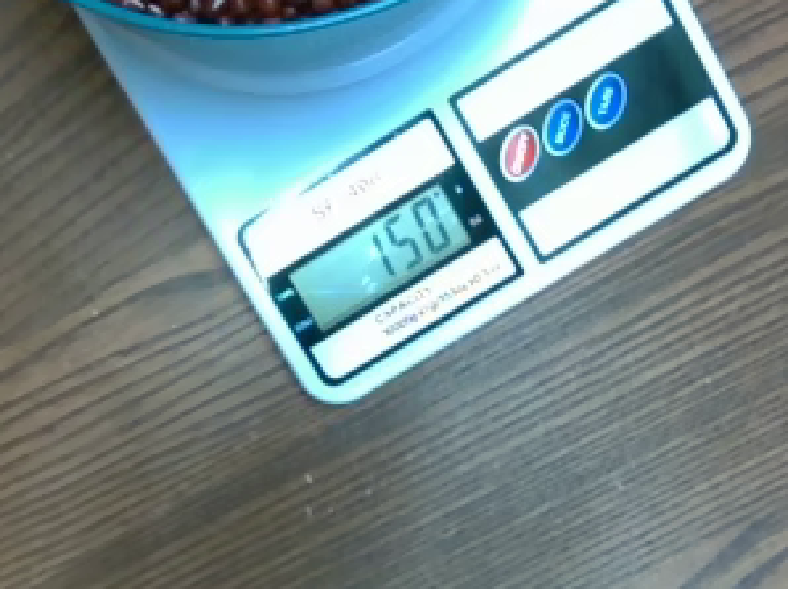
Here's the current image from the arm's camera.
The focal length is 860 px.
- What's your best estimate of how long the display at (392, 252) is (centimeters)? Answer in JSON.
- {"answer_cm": 5}
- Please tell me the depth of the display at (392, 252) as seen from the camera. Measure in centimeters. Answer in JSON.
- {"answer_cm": 26}
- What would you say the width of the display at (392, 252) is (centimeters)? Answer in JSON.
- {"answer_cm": 2}
